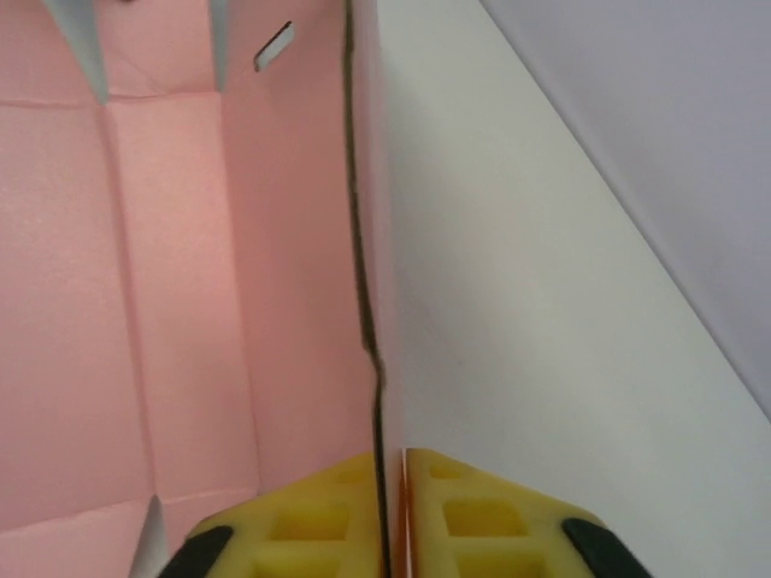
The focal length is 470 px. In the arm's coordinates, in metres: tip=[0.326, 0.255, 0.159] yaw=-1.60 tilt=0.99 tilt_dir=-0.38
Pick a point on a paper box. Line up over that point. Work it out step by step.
Paper box: pixel (186, 364)
Going straight down, the gripper lands at: (240, 492)
Error right in the picture ~ -0.034 m
Error up in the picture ~ 0.054 m
Picture right, in the arm's axes = (cos(yaw), sin(yaw)) = (cos(-1.60), sin(-1.60)) = (-0.029, -1.000)
Picture up, in the arm's axes = (-sin(yaw), cos(yaw)) = (1.000, -0.029)
Move = error right * picture right + error up * picture up = -0.034 * (-0.029, -1.000) + 0.054 * (1.000, -0.029) = (0.055, 0.032) m
New position = tip + move = (0.326, 0.255) + (0.055, 0.032) = (0.381, 0.287) m
Distance to move = sqrt(0.055**2 + 0.032**2) = 0.064 m
Lined up before moving (within 0.02 m)? 0.064 >= 0.02, so no
